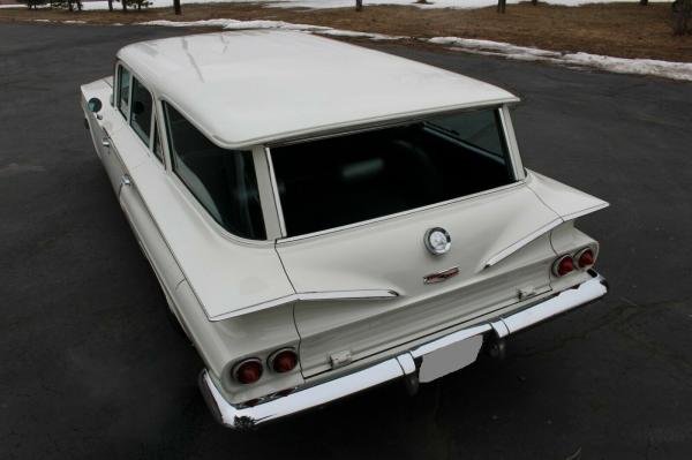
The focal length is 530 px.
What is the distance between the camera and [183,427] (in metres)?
2.89

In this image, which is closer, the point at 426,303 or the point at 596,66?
the point at 426,303

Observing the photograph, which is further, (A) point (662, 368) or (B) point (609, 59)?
(B) point (609, 59)

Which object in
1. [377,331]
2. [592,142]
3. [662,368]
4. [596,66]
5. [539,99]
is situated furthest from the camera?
[596,66]

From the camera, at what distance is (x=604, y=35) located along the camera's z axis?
14.3 metres

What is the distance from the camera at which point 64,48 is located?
1398 centimetres

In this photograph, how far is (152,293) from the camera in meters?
4.04

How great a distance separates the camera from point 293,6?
2306cm

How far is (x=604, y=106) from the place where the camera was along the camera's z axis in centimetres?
830

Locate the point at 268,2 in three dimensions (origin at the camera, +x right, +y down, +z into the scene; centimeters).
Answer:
(-374, -1090, 2531)

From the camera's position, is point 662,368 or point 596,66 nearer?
point 662,368

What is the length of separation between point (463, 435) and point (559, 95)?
759 cm

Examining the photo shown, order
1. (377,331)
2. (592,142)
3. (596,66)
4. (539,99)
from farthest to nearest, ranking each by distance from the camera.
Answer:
(596,66)
(539,99)
(592,142)
(377,331)

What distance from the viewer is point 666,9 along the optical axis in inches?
760

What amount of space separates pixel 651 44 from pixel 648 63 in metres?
2.88

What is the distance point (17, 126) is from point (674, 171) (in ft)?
29.5

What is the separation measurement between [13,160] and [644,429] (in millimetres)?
7210

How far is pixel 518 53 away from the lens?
1187 cm

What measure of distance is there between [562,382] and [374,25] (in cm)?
1494

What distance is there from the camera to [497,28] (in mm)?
15625

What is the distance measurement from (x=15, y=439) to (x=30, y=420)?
0.46 feet

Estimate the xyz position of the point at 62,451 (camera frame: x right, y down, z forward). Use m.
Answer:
(-1.48, 1.16, 2.76)

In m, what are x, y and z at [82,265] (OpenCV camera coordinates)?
(-2.21, 0.30, 4.43)
